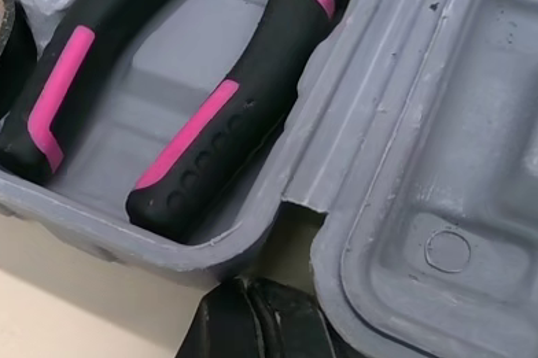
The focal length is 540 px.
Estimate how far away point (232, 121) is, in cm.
9.4
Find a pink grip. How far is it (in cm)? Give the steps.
Position in the image: (221, 96)
Endpoints: (142, 188), (234, 80)
Span in the image = √((234 − 142)² + (188 − 80)²) = 142 px
Actual span ≈ 2.6 cm
Depth = focal length × actual span ÷ span in the image = 540 × 2.6 ÷ 142 = 9.9 cm
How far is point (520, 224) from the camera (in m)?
0.088
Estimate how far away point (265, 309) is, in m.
0.083
